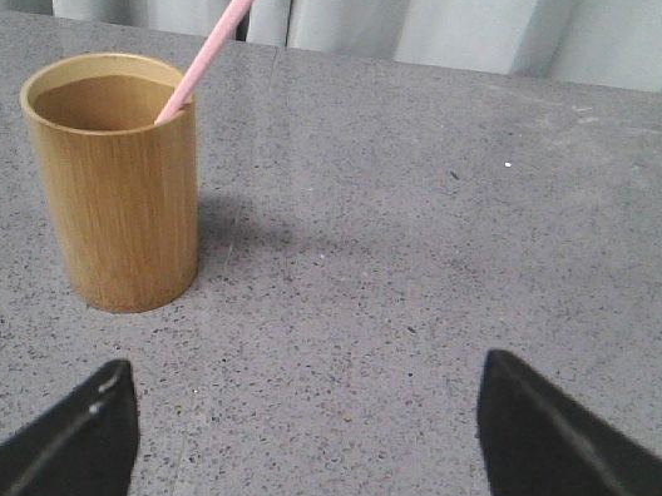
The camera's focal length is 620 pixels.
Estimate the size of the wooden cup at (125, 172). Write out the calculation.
True span ≈ 14.6 cm
Edge pixels: (94, 54), (160, 305)
Span in the image = √((160 - 94)² + (305 - 54)²) = 260 px
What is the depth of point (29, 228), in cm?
41.3
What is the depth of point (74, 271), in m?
0.354
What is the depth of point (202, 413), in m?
0.326
